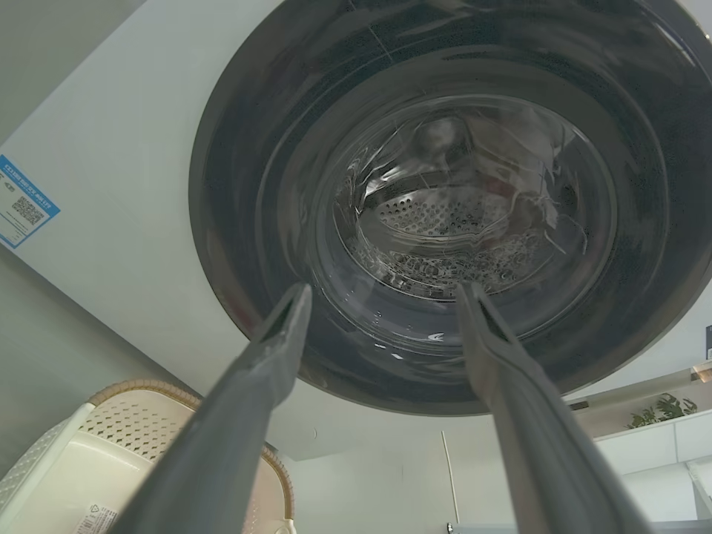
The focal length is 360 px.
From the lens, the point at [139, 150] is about 36.1 centimetres away.
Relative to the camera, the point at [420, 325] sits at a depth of 47.0 centimetres.
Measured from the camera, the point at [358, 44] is 26.6 centimetres away.
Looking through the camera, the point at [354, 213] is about 40.1 centimetres away.
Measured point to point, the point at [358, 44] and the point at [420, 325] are 32.4 centimetres apart.
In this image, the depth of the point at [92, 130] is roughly 35.5 centimetres.
